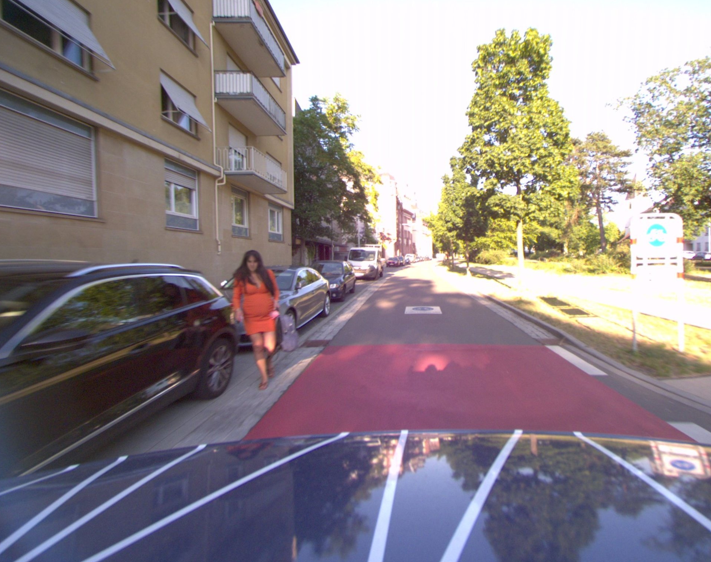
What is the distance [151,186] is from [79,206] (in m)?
2.21

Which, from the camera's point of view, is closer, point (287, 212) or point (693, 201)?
point (287, 212)

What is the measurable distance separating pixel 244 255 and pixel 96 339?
12855 mm

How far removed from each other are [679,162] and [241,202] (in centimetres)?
3796

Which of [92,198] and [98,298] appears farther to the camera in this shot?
[92,198]

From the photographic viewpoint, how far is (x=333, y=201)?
22636 millimetres

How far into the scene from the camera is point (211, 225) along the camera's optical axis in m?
13.2

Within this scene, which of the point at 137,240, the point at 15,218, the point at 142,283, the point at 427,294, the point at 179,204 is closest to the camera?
the point at 142,283

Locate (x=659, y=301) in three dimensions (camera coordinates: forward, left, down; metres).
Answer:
(9.05, -9.31, 0.65)

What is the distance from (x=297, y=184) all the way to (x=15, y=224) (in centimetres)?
1741

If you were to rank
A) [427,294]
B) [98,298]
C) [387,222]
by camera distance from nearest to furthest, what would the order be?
[98,298]
[427,294]
[387,222]

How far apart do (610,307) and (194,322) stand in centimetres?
1008

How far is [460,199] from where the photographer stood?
68.3ft

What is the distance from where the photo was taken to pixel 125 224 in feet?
30.8

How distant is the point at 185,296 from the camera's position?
394 cm

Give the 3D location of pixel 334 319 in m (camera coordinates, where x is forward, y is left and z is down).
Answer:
(9.48, 0.47, 1.04)

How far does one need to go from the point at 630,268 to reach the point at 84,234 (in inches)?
886

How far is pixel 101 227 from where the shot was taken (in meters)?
8.72

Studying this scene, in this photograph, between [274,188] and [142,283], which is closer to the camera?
[142,283]

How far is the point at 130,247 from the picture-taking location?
9595 millimetres

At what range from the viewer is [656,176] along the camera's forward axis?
32042mm

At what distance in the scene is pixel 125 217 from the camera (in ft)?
30.8

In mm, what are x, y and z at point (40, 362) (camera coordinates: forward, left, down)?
(2350, 1834, 475)
